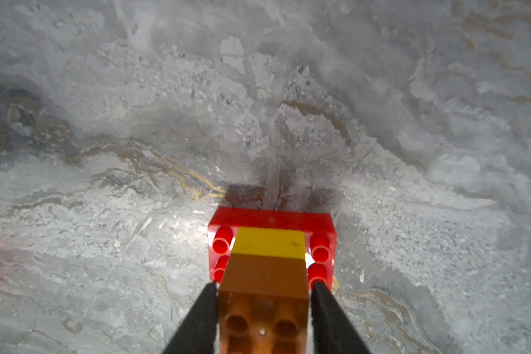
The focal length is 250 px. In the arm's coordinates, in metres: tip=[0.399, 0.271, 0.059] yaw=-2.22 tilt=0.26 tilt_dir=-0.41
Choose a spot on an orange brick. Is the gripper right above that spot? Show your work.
Orange brick: at (263, 323)
Going straight down, the gripper lands at: (269, 297)
Gap right in the image ≈ -0.001 m
Gap up in the image ≈ 0.001 m
Image right, in the arm's axes = (cos(yaw), sin(yaw)) = (cos(-2.22), sin(-2.22)) = (-0.605, -0.797)
Image up, in the arm's axes = (-sin(yaw), cos(yaw)) = (0.797, -0.605)
Move = gap right · image right + gap up · image up = -0.001 · (-0.605, -0.797) + 0.001 · (0.797, -0.605) = (0.001, 0.000) m
Goal = tip + move = (0.399, 0.271) + (0.001, 0.000) = (0.400, 0.271) m
Length of the move = √(0.001² + 0.000²) = 0.001 m
Lined up (within 0.02 m)? 0.001 < 0.02, so yes
